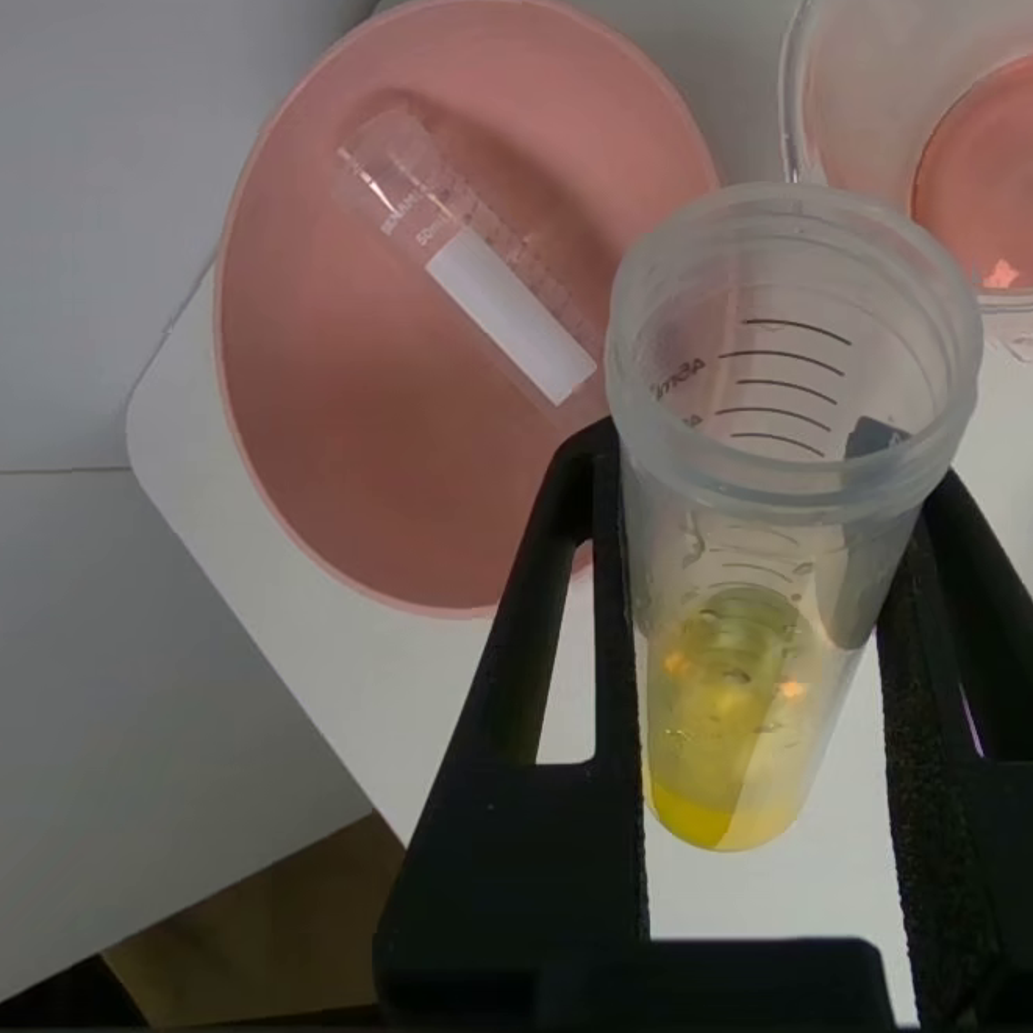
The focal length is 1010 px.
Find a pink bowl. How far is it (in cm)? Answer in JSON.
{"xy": [397, 443], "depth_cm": 30.2}
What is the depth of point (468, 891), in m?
0.07
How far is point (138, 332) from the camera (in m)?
0.37
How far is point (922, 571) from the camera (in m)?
0.10
